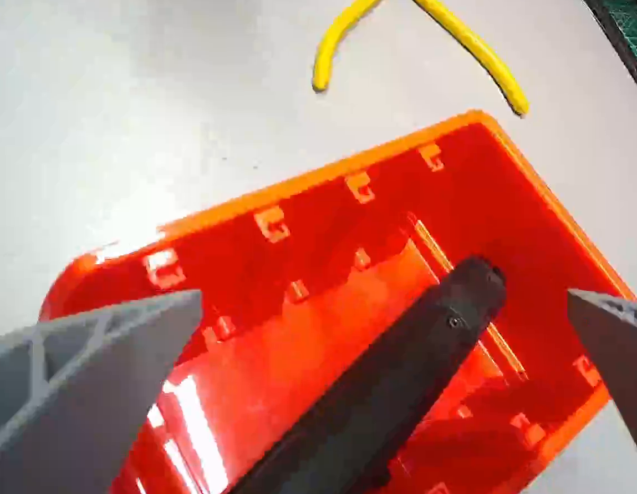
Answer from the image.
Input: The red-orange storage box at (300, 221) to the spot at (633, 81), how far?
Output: 12.9 inches
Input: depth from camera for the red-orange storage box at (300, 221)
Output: 6.9 inches
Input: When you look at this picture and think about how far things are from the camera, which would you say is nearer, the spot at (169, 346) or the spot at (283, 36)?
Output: the spot at (169, 346)
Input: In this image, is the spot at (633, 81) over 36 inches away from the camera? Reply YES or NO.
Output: NO
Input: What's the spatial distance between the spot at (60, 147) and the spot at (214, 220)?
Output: 4.6 inches
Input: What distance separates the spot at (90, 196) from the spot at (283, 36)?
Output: 5.4 inches
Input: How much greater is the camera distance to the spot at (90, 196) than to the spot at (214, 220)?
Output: 2.8 inches
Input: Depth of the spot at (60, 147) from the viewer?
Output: 8.9 inches
